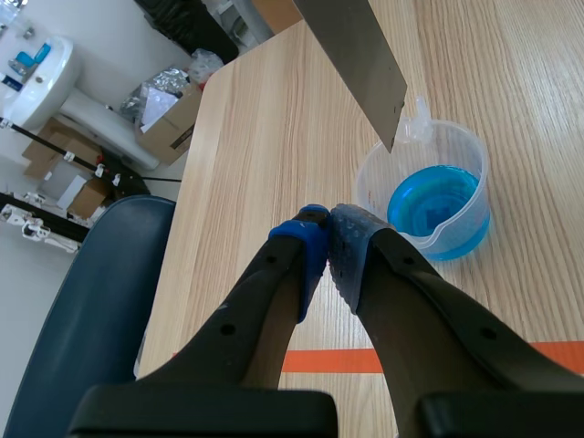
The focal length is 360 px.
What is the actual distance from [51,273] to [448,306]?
2067 millimetres

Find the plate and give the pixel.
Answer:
(356, 55)

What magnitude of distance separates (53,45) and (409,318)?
8.351 feet

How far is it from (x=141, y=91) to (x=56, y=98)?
0.506 metres

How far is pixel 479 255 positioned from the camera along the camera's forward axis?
0.949ft

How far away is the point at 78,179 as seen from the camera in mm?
2064

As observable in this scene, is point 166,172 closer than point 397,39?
No

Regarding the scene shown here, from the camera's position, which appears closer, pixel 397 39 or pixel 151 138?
pixel 397 39

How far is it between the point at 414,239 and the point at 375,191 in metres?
0.068

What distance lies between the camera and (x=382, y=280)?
93 millimetres

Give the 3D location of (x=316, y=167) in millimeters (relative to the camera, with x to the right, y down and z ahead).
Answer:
(26, -71, 438)

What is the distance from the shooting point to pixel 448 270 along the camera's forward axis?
0.976 feet

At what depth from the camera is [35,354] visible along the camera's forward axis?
0.478 metres

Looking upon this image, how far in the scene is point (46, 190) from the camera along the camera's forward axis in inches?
82.93

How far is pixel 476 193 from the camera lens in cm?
22.2

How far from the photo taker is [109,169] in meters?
2.076

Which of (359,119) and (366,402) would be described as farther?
(359,119)

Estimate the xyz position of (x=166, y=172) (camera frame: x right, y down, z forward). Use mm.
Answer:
(-832, -341, 2318)

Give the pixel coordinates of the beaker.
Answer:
(429, 195)
